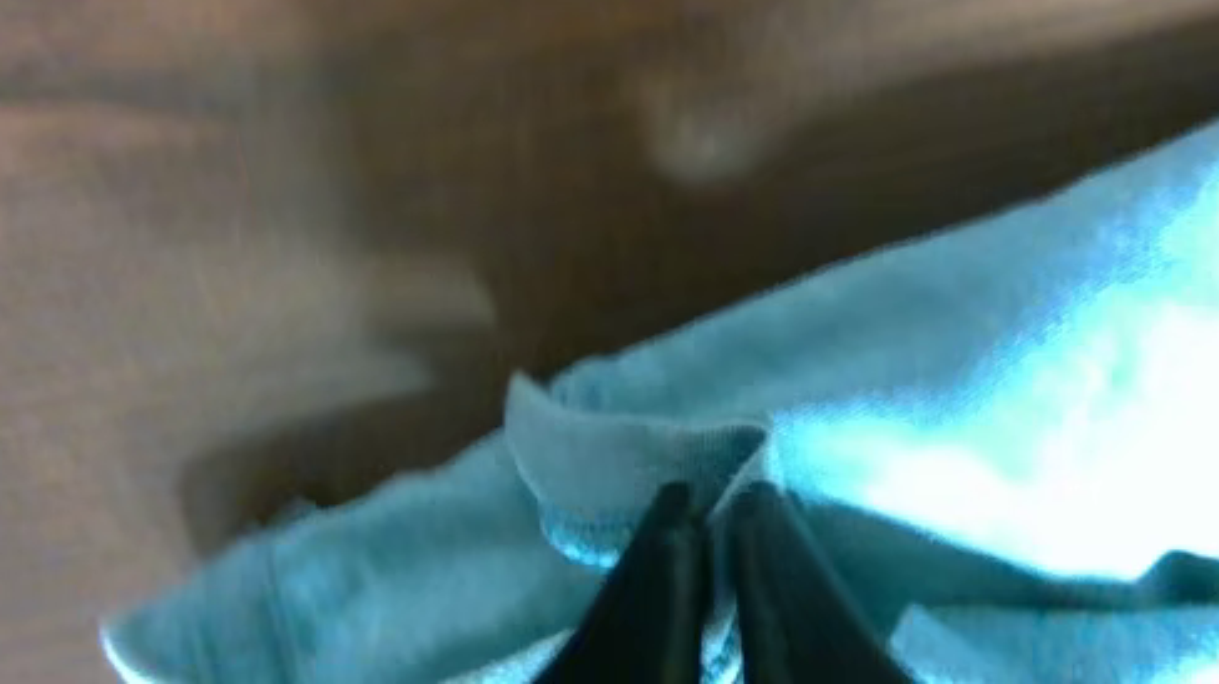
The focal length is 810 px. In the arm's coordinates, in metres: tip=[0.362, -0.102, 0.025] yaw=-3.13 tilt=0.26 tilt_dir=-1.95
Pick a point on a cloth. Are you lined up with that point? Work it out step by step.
Cloth: at (1120, 419)
Where the gripper would land: (691, 400)
Error right in the image ≈ 0.051 m
Error up in the image ≈ 0.010 m (measured parallel to the ground, though from here the point appears below the landing spot)
Image right, in the arm's axes = (cos(yaw), sin(yaw)) = (cos(-3.13), sin(-3.13)) = (-1.000, -0.012)
Image up, in the arm's axes = (-sin(yaw), cos(yaw)) = (0.012, -1.000)
Move = error right × image right + error up × image up = 0.051 × (-1.000, -0.012) + 0.010 × (0.012, -1.000) = (-0.051, -0.011) m
Goal = tip + move = (0.362, -0.102) + (-0.051, -0.011) = (0.311, -0.113) m
Length of the move = √((-0.051)² + (-0.011)²) = 0.052 m
Lined up (within 0.02 m)? 0.052 ≥ 0.02, so no
